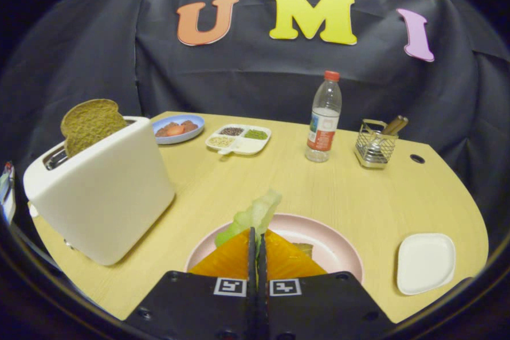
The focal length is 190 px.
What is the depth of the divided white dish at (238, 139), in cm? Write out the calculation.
Physical span: about 17.0 cm
Opposite edges: (207, 138), (269, 140)
Apparent span = sqrt((269 - 207)^2 + (140 - 138)^2) = 62 px
Depth = focal length * physical span / apparent span = 190 * 17.0 / 62 = 52.1 cm
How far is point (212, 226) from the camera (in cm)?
25.3
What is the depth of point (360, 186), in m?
0.352
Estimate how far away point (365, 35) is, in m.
0.529
